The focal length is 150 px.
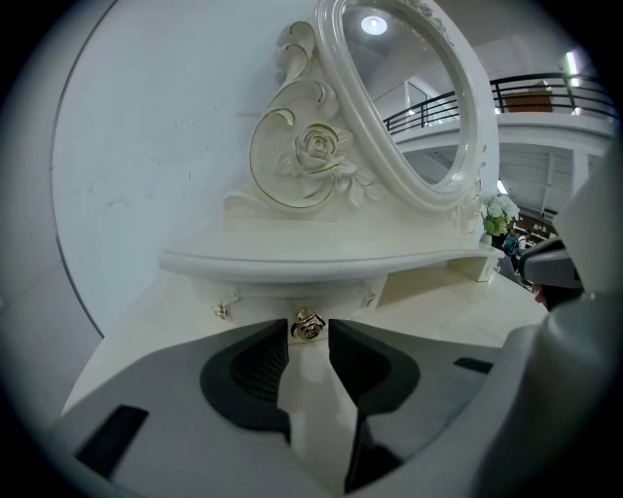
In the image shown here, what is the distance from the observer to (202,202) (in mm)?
197

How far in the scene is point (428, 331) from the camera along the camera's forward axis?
0.153 m

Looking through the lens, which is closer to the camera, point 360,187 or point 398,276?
point 360,187

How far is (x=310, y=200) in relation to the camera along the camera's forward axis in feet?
0.633

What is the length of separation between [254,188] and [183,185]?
137 mm

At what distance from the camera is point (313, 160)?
0.161 metres

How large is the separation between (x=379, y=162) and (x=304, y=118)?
0.406 ft

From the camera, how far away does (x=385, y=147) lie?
18.0 cm

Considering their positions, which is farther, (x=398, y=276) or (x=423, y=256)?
(x=398, y=276)

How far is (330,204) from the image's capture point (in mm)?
204

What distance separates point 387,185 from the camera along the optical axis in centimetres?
21.6

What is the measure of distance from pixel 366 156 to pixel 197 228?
289mm

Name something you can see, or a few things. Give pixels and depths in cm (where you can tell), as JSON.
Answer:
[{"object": "raised shelf", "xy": [331, 261], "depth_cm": 8.1}, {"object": "gold rose-shaped knob", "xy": [308, 327]}]

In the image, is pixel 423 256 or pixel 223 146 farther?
pixel 223 146

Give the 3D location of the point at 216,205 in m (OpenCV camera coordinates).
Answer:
(-0.149, -0.068, 0.203)

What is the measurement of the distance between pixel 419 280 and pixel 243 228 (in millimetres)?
328

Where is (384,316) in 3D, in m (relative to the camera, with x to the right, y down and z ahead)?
(0.101, 0.095, 0.183)

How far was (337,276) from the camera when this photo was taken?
0.084 m
